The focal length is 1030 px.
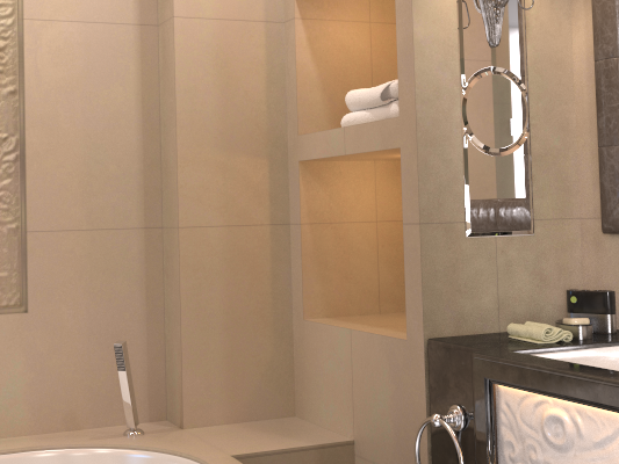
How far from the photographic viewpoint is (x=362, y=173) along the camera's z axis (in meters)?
3.27

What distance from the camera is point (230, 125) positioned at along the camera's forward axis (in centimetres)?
316

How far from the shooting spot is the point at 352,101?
296 cm

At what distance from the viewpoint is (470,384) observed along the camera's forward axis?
2.40 meters

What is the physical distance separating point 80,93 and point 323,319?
1.02m

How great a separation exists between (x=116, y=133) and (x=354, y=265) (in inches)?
33.5

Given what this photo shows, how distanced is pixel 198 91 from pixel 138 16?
32 cm

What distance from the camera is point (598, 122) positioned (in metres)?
2.65

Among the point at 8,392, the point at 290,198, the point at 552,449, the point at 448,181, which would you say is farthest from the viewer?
the point at 290,198

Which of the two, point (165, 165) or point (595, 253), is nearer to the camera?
point (595, 253)

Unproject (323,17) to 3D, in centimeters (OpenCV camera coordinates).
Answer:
(4, -67, 321)

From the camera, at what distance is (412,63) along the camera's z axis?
256 cm

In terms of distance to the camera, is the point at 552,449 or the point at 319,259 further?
the point at 319,259

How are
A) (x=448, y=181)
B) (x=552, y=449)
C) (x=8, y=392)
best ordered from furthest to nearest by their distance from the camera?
(x=8, y=392)
(x=448, y=181)
(x=552, y=449)

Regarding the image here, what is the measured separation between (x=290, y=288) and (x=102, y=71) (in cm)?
89

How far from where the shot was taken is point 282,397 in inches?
128

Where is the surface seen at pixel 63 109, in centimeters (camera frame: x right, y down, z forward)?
(-75, -37, 308)

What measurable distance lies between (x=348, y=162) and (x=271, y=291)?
473mm

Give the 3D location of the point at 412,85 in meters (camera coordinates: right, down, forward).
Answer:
(0.26, -0.37, 2.57)

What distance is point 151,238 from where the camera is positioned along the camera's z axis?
3204mm

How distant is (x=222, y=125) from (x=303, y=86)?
28cm

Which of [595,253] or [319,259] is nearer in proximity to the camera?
[595,253]

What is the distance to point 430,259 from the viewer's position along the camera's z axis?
2.58 m
